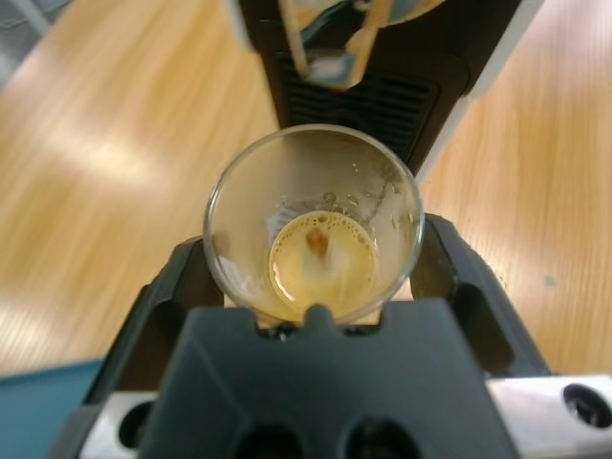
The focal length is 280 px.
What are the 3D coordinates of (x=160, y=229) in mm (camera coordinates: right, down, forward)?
(-119, -15, 222)

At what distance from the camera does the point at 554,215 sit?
8.34 inches

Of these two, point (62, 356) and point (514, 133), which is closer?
point (62, 356)

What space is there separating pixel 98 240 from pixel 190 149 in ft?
0.338

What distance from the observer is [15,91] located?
272mm

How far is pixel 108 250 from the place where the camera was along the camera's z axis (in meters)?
0.218

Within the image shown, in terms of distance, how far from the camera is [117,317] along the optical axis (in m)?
0.203

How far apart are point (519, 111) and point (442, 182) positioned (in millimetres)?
100

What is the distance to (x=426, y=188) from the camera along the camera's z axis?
223 millimetres

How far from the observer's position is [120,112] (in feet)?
0.841

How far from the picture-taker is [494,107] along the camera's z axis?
9.52 inches

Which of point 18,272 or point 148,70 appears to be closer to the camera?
point 18,272

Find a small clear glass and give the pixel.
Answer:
(316, 191)

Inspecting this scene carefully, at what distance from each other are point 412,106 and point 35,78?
374 millimetres

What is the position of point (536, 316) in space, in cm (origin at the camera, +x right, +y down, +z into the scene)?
(15.3, 4.6, 19.2)

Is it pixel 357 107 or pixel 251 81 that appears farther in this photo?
pixel 251 81

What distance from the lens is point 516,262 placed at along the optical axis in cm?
20.3

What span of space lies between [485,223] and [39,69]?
0.446m
